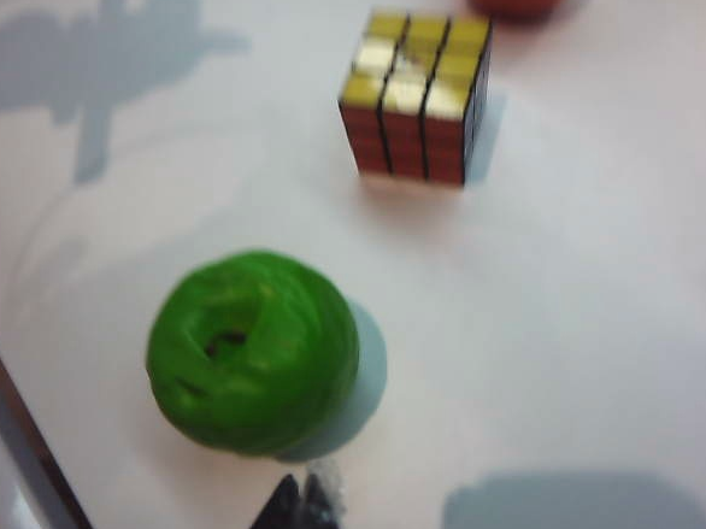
Which sits further from the lens, the apple at (252, 353) or the spot at pixel (318, 522)?
The apple at (252, 353) is deeper.

The spot at pixel (31, 193) or the spot at pixel (376, 457), farther from camera?
Looks like the spot at pixel (31, 193).

What is the depth value of the spot at pixel (522, 225)? Roughly is fine.
Depth: 26 cm.

I need the actual distance from the spot at pixel (280, 235) to the apple at (252, 353), not the on-screen one. Roughly is fine.
About 11 cm.

how much behind the spot at pixel (93, 481) is the spot at pixel (575, 46)
Roughly is fine.
My estimate is 5 cm.

How far off is the spot at pixel (280, 235) from whoever took this picture? Roughly is fine.
It's about 28 cm away.

